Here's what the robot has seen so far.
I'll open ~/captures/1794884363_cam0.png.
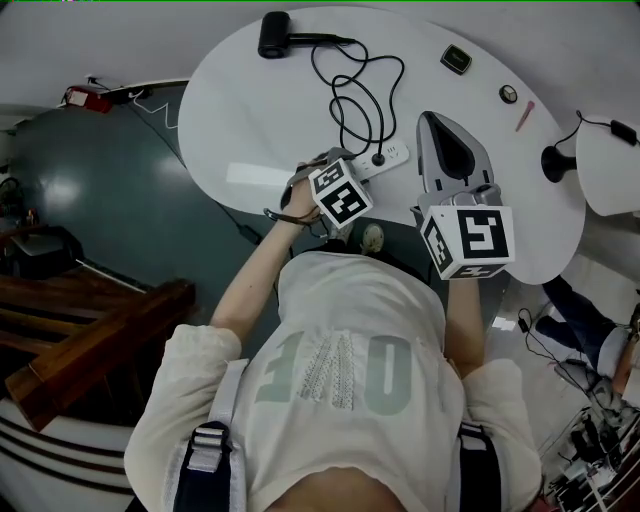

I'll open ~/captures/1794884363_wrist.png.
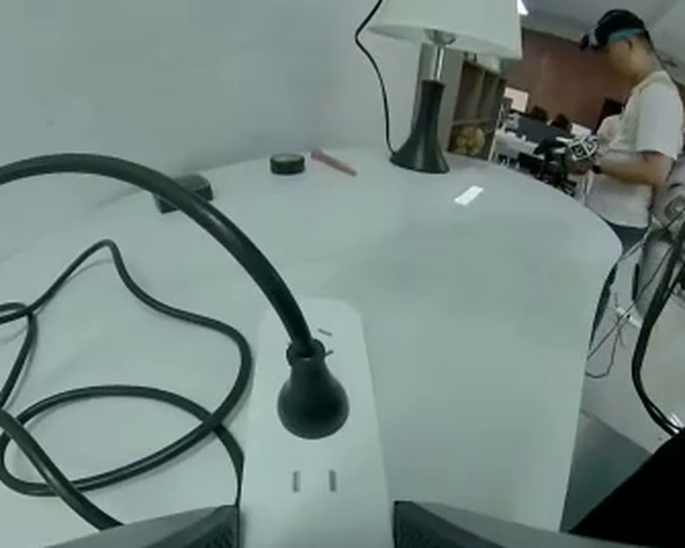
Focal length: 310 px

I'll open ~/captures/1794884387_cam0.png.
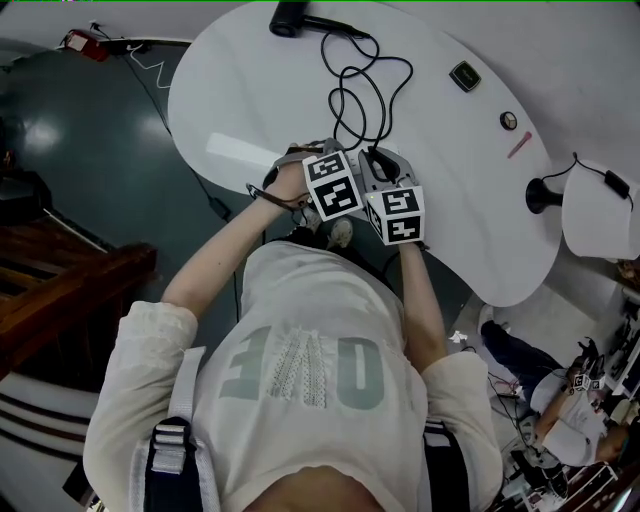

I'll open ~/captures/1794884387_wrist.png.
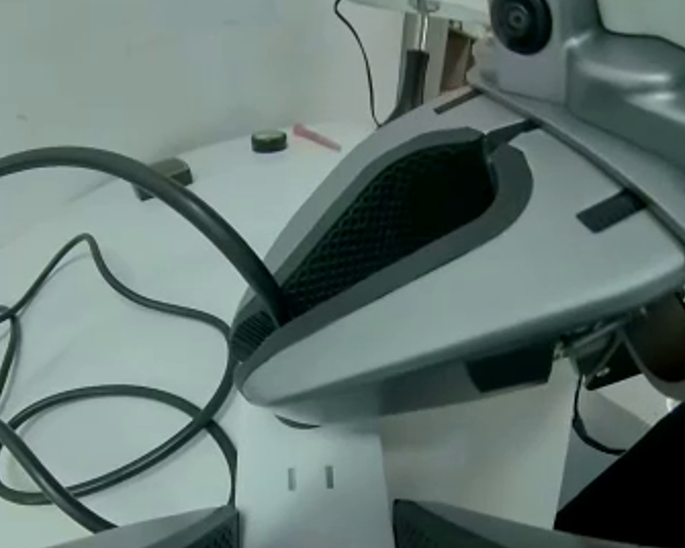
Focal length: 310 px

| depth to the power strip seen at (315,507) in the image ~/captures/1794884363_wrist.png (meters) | 0.079 |
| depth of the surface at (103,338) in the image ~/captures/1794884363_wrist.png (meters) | 0.165 |
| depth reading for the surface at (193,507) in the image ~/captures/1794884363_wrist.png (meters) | 0.093 |
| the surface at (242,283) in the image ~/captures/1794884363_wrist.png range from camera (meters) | 0.217 |
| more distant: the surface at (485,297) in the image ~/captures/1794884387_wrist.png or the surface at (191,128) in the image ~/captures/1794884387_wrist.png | surface at (191,128) in the image ~/captures/1794884387_wrist.png |
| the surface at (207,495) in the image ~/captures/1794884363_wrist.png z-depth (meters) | 0.099 |
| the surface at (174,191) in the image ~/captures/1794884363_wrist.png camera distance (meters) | 0.079 |
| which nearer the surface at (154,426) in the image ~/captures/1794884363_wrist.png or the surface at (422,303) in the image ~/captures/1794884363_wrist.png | surface at (154,426) in the image ~/captures/1794884363_wrist.png |
